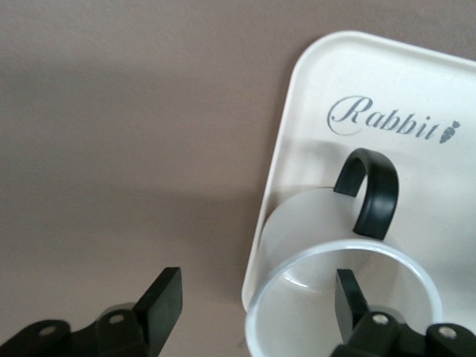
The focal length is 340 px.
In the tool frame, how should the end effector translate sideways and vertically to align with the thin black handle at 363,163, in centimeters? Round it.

Right 5 cm, then up 6 cm

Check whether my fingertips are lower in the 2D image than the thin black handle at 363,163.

Yes

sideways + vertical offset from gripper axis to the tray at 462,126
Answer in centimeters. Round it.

Right 13 cm, then up 8 cm

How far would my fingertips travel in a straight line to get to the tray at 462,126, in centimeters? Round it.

About 17 cm

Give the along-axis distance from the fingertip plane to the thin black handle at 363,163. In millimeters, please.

About 15 mm

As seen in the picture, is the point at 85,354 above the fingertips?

No

